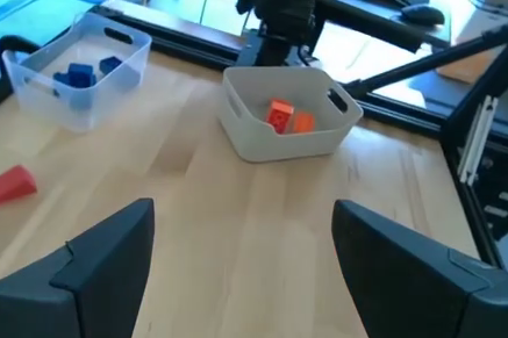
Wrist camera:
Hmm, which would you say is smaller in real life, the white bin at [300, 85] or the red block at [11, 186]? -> red block
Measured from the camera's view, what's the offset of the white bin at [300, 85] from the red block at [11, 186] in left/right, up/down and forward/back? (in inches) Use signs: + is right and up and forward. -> 16, 6, 9
